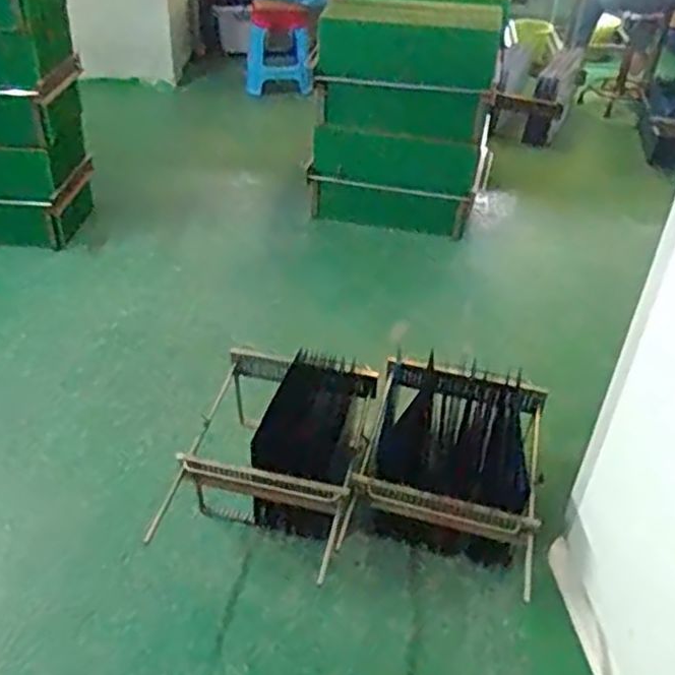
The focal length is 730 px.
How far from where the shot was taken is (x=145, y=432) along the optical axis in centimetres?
218.2

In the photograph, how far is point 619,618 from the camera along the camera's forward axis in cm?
161.5

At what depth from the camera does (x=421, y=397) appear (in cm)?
201.3

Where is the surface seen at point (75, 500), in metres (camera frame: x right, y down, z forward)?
(-0.737, 0.456, 2.045)

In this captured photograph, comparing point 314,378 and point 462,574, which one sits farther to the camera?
point 314,378

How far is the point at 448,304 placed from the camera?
2.653 m

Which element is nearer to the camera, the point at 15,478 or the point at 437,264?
the point at 15,478

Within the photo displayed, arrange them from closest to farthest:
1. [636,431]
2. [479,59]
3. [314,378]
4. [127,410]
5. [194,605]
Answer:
[636,431] → [194,605] → [314,378] → [127,410] → [479,59]

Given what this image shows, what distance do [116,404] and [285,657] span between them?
0.973 m

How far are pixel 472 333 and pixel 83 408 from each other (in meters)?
1.296

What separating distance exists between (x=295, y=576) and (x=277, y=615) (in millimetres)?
110

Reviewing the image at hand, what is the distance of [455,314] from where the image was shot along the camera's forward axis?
8.517ft

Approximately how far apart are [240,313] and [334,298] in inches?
13.68

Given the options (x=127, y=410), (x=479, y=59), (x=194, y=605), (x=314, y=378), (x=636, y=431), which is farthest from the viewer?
(x=479, y=59)

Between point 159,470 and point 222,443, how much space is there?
0.627ft

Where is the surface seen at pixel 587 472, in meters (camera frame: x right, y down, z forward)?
(0.546, 0.293, 1.661)

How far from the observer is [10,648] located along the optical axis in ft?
5.573

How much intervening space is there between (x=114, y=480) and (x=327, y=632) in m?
0.750

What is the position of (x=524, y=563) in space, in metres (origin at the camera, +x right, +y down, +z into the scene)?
(0.432, 0.524, 1.764)

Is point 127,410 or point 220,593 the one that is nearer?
point 220,593

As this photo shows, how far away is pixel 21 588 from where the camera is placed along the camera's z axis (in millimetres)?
1819

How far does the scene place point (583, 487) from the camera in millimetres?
1673

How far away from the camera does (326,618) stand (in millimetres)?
1774
